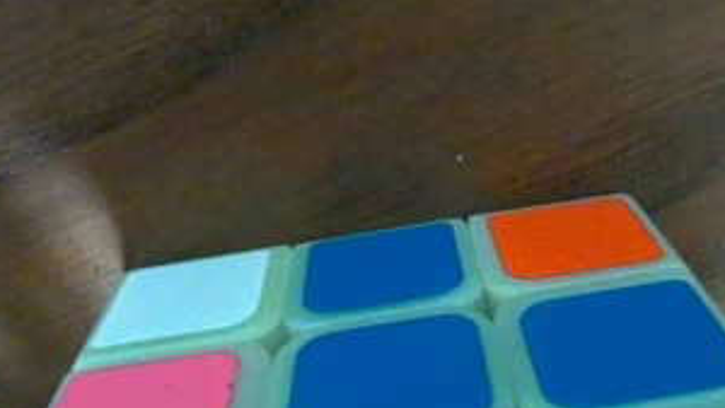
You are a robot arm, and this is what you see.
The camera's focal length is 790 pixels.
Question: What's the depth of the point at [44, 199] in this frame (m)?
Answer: Roughly 0.085 metres

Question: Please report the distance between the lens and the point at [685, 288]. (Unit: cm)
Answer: Roughly 6.5 centimetres

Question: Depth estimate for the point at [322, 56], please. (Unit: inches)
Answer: Roughly 3.1 inches

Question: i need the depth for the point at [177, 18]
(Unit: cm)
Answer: Roughly 7.8 centimetres

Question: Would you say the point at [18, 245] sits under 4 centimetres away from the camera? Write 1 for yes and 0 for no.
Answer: 0

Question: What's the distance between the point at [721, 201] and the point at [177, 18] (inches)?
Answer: Roughly 2.4 inches

